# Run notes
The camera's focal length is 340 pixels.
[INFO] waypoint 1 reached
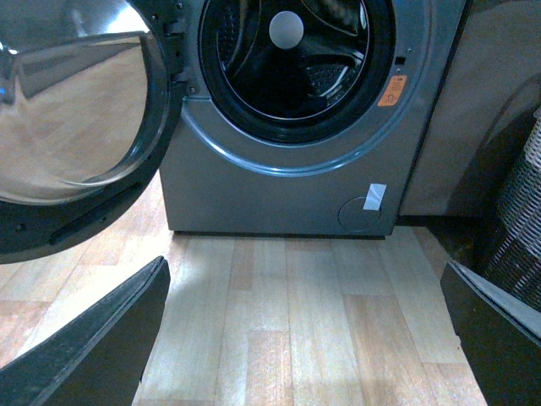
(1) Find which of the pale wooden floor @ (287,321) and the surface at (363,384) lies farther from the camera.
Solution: the pale wooden floor @ (287,321)
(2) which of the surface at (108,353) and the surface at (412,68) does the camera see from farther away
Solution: the surface at (412,68)
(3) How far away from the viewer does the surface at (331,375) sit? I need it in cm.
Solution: about 65.7 cm
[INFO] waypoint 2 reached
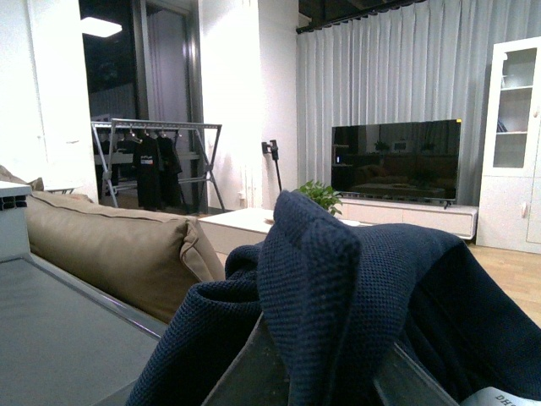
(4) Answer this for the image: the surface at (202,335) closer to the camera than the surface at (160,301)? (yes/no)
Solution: yes
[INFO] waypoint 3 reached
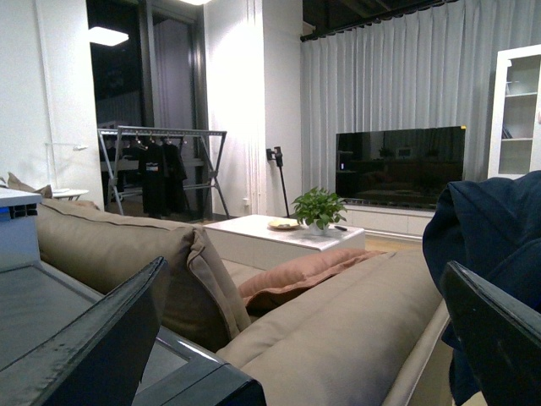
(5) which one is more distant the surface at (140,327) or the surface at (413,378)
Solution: the surface at (413,378)
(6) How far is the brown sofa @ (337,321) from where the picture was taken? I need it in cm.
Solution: about 57.0 cm
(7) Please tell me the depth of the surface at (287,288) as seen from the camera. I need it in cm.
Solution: about 93.4 cm
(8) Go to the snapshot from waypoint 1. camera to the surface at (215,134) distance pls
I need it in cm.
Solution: about 78.2 cm
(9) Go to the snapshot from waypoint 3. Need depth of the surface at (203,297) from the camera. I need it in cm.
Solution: about 61.1 cm
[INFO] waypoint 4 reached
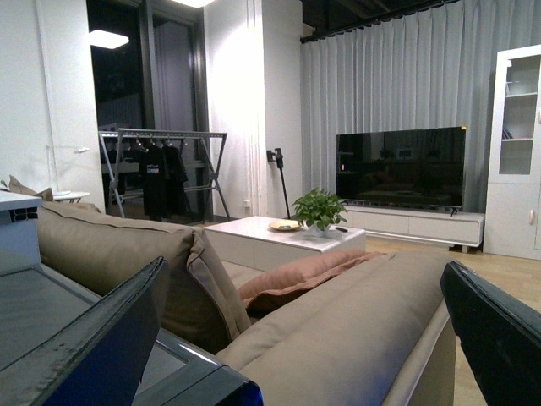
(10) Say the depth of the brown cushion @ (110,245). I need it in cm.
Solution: about 73.8 cm
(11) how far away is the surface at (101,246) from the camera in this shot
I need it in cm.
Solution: about 75.2 cm
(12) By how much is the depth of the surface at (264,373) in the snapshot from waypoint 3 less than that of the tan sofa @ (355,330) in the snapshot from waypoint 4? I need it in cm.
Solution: 14.2 cm
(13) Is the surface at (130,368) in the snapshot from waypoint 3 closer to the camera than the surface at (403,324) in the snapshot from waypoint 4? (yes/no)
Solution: yes
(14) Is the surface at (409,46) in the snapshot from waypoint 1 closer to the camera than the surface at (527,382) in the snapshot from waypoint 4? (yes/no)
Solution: no
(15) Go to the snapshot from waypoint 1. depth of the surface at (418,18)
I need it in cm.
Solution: about 62.8 cm
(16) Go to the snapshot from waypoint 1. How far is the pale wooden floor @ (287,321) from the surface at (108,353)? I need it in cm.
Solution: about 72.0 cm
